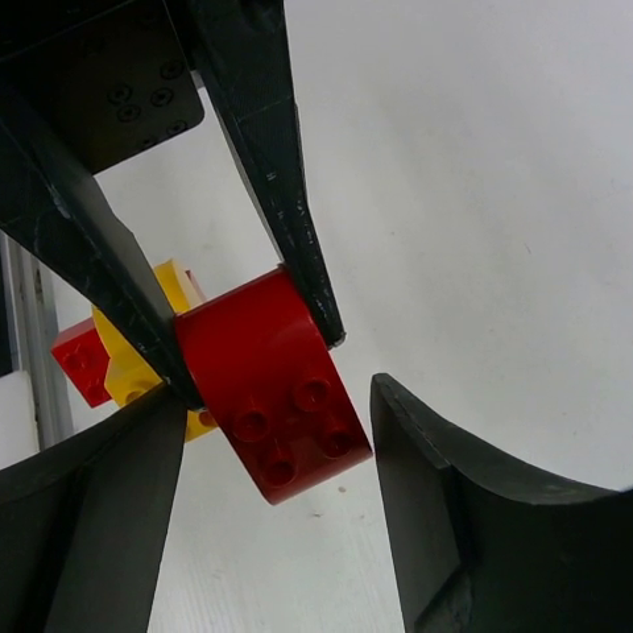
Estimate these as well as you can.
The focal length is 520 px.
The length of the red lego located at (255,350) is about 5.6 centimetres.
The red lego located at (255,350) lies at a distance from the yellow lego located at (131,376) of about 5.6 centimetres.
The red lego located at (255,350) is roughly 3.2 centimetres across.
